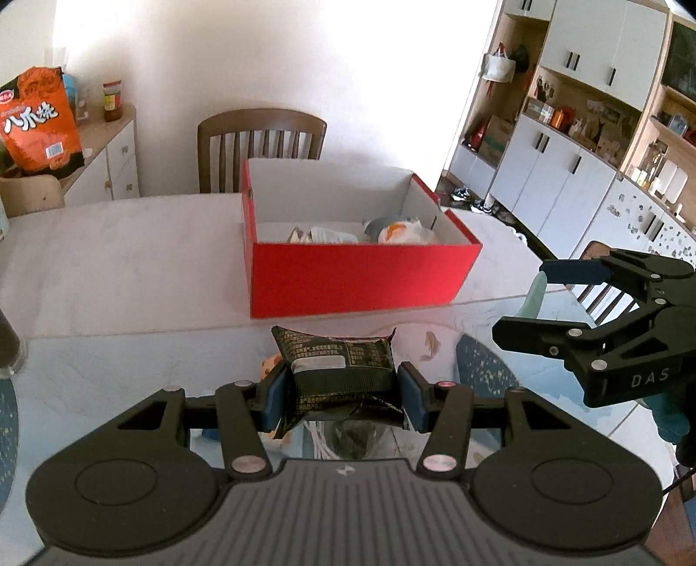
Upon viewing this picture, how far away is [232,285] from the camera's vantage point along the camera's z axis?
391 mm

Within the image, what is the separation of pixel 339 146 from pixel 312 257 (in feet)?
3.316

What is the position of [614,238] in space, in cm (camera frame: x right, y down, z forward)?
(169.9, -32.7, 150.4)

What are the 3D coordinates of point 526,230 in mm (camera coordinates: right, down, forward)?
(1463, -478, 2302)

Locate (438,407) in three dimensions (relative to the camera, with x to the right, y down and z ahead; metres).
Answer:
(0.029, 0.036, 0.093)

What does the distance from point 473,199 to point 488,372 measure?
2673 millimetres

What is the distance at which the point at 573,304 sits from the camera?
0.539 metres

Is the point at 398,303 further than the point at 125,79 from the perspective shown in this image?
No

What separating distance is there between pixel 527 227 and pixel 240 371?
2.599 m

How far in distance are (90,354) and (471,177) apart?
10.044 ft

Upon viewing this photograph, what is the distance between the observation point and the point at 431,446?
0.065m

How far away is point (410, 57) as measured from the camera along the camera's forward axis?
38.10 inches

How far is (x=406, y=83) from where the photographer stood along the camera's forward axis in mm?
1048

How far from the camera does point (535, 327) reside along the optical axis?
0.141m

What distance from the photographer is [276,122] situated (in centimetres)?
98.3

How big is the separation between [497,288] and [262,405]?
0.507 meters

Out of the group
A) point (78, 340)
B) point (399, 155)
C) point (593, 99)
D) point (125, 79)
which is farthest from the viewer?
point (593, 99)

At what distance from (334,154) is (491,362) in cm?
105.2

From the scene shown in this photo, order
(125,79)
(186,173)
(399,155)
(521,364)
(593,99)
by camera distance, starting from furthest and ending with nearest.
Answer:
(593,99), (399,155), (186,173), (125,79), (521,364)

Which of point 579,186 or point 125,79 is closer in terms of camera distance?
point 125,79

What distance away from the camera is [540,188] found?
79.96 inches

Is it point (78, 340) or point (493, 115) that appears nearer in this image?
point (78, 340)

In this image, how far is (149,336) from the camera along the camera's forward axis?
0.308 metres
